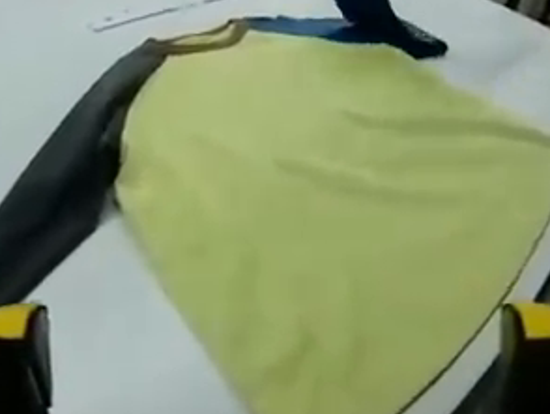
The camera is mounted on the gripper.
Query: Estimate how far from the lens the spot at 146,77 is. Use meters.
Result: 0.374 meters
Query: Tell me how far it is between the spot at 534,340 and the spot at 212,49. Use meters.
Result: 0.424 meters
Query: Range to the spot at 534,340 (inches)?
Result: 3.3 inches
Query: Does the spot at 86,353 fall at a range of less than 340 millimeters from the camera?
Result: yes
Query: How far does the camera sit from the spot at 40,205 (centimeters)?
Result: 24.8 centimeters
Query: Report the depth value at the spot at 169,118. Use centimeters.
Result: 32.9 centimeters
